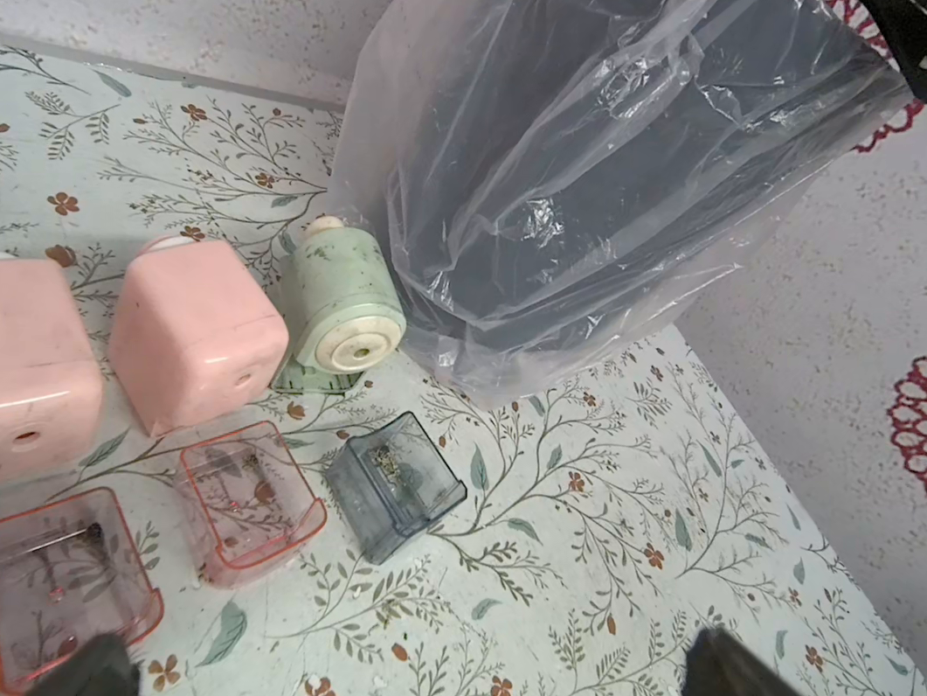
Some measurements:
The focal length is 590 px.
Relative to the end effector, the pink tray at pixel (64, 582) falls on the left.
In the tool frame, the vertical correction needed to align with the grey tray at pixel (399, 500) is 14 centimeters down.
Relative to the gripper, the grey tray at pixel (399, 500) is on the left.
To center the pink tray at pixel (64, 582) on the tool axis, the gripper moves 15 centimeters left and 10 centimeters down.
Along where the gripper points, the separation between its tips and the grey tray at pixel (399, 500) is 19 centimeters.
